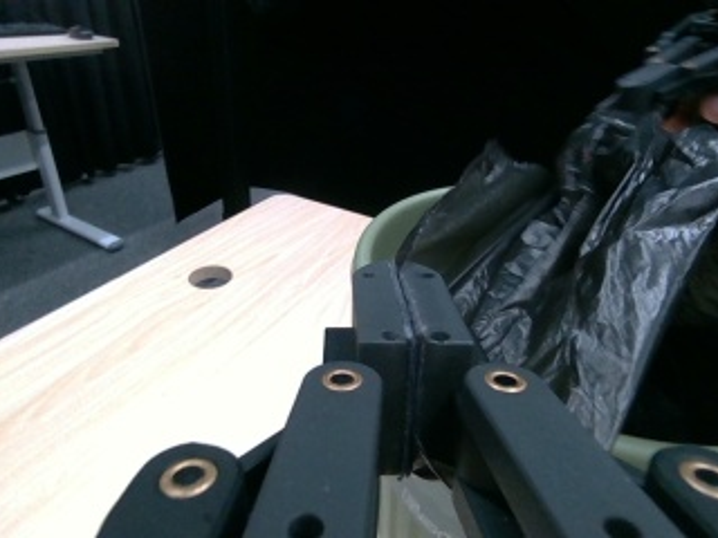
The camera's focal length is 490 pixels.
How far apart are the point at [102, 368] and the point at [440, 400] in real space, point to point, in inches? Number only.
17.0
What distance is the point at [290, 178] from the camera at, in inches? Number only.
73.0
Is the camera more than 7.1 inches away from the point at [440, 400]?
No.
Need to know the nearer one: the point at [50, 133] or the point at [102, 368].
point at [102, 368]
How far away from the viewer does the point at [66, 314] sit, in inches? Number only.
19.4
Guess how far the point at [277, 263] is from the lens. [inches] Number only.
23.6
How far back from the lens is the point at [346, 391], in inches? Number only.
2.7
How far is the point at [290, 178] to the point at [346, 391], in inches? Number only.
72.5
